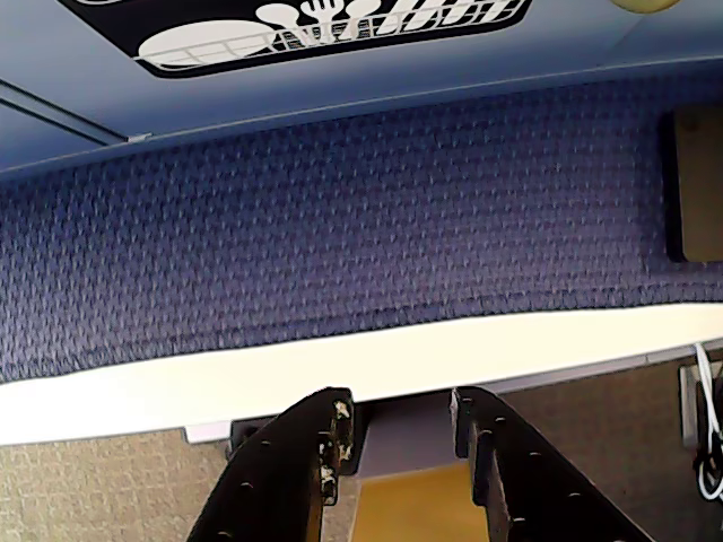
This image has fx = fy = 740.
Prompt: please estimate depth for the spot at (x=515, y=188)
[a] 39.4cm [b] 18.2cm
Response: a

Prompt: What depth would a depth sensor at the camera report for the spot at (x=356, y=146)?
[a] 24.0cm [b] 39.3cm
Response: b

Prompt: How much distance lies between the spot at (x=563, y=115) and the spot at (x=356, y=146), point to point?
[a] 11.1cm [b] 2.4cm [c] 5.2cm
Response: a

